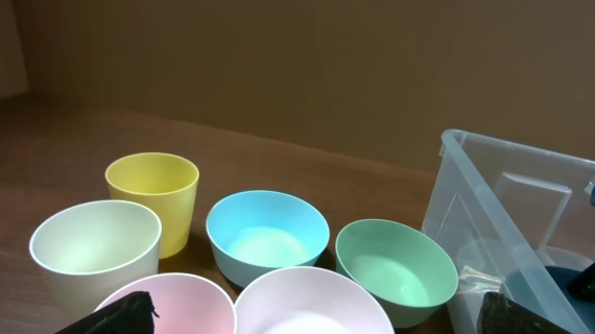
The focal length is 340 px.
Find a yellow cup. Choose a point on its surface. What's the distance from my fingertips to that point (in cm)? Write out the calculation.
Where the fingertips would meet: at (314, 308), depth ≈ 9.5 cm
Yellow cup: at (151, 177), depth ≈ 33.5 cm
Forward = object depth - fingertip depth = 33.5 - 9.5 = 24.0 cm
Right of the fingertips ≈ -16.4 cm
Down from the fingertips ≈ -4.4 cm
Straight-line distance = sqrt(forward^2 + right^2 + down^2) = sqrt(24.0^2 + (-16.4)^2 + (-4.4)^2) = 29.4 cm
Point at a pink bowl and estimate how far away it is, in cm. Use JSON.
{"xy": [195, 324], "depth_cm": 21.9}
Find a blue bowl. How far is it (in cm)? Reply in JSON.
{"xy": [267, 229], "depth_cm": 38.8}
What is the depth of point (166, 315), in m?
0.213
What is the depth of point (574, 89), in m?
0.543
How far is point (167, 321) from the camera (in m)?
0.216
